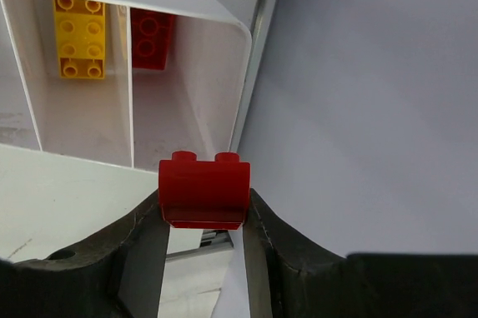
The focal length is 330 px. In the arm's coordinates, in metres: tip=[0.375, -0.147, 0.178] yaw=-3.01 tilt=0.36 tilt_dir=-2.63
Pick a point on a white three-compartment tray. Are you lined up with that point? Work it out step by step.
White three-compartment tray: at (238, 34)
Going straight down, the gripper lands at: (206, 193)
Offset right in the picture: about 0.029 m
Offset up in the picture: about 0.056 m
Picture right, in the arm's axes = (cos(yaw), sin(yaw)) = (cos(-3.01), sin(-3.01)) = (-0.991, -0.131)
Picture up, in the arm's axes = (-sin(yaw), cos(yaw)) = (0.131, -0.991)
Move = offset right * picture right + offset up * picture up = 0.029 * (-0.991, -0.131) + 0.056 * (0.131, -0.991) = (-0.021, -0.059) m
Target = tip + move = (0.375, -0.147) + (-0.021, -0.059) = (0.354, -0.206) m
Length of the move = sqrt((-0.021)^2 + (-0.059)^2) = 0.063 m
Lined up (within 0.02 m)? 0.063 >= 0.02, so no
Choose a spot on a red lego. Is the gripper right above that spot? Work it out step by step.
Red lego: at (149, 38)
Going straight down, the gripper lands at: (206, 193)
Offset right in the picture: about 0.000 m
Offset up in the picture: about 0.017 m
Picture right, in the arm's axes = (cos(yaw), sin(yaw)) = (cos(-3.01), sin(-3.01)) = (-0.991, -0.131)
Picture up, in the arm's axes = (-sin(yaw), cos(yaw)) = (0.131, -0.991)
Move = offset right * picture right + offset up * picture up = 0.000 * (-0.991, -0.131) + 0.017 * (0.131, -0.991) = (0.002, -0.017) m
Target = tip + move = (0.375, -0.147) + (0.002, -0.017) = (0.377, -0.164) m
Length of the move = sqrt(0.002^2 + (-0.017)^2) = 0.017 m
Lined up (within 0.02 m)? 0.017 < 0.02, so yes
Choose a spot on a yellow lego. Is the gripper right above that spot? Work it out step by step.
Yellow lego: at (77, 37)
Going straight down, the gripper lands at: (206, 193)
Offset right in the picture: about -0.047 m
Offset up in the picture: about 0.024 m
Picture right, in the arm's axes = (cos(yaw), sin(yaw)) = (cos(-3.01), sin(-3.01)) = (-0.991, -0.131)
Picture up, in the arm's axes = (-sin(yaw), cos(yaw)) = (0.131, -0.991)
Move = offset right * picture right + offset up * picture up = -0.047 * (-0.991, -0.131) + 0.024 * (0.131, -0.991) = (0.050, -0.018) m
Target = tip + move = (0.375, -0.147) + (0.050, -0.018) = (0.425, -0.165) m
Length of the move = sqrt(0.050^2 + (-0.018)^2) = 0.053 m
Lined up (within 0.02 m)? 0.053 >= 0.02, so no
